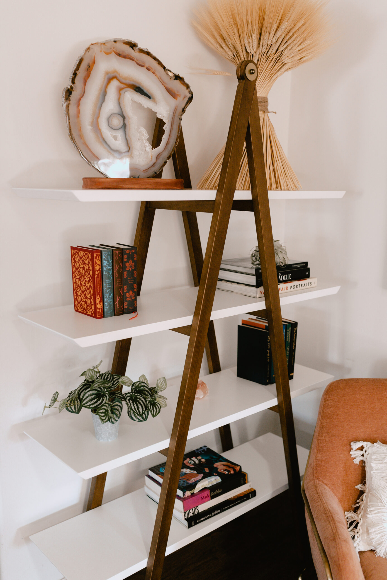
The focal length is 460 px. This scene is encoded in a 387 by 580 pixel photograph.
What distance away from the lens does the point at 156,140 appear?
141 cm

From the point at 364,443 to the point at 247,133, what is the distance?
3.03 ft

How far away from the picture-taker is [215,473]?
1.49 meters

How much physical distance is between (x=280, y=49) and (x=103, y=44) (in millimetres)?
534

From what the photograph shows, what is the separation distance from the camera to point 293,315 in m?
2.08

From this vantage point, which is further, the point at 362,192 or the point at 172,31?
the point at 362,192

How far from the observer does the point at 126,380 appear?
1221 millimetres

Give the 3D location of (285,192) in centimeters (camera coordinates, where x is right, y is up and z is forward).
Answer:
(27, 29, 137)

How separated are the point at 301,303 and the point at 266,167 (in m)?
0.77

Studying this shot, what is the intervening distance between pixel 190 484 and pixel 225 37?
1.37 meters

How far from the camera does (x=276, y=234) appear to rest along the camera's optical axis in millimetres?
2023

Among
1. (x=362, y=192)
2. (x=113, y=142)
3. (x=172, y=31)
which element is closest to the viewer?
(x=113, y=142)

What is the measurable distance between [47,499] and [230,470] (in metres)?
0.58

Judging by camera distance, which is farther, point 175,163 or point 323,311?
point 323,311

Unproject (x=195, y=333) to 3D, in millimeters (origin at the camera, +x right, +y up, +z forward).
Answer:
(5, -111, 1179)

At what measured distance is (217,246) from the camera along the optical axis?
3.86 feet

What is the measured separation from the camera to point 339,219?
1.82 m

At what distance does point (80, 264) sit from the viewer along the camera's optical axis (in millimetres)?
1180

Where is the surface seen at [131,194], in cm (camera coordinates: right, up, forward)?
(-14, 21, 103)

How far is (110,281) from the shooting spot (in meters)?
1.16

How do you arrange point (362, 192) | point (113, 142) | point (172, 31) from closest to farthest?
point (113, 142)
point (172, 31)
point (362, 192)

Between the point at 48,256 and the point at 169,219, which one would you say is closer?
the point at 48,256

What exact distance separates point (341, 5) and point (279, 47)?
544 millimetres
